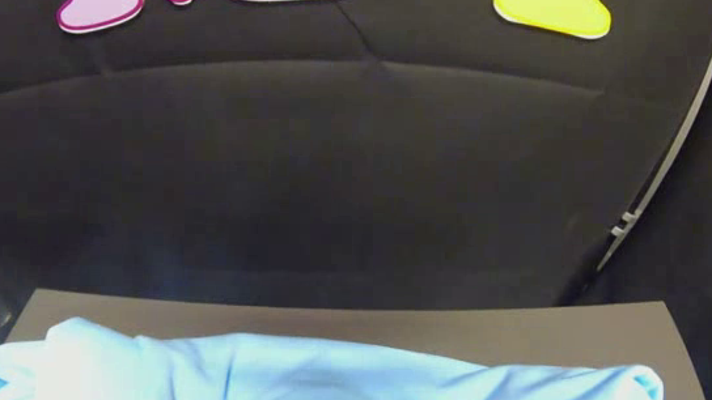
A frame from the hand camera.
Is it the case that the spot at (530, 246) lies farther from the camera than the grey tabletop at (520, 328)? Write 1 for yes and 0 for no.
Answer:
1
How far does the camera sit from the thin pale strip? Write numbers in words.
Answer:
fifty-three centimetres
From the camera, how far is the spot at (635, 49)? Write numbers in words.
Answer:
forty-three centimetres
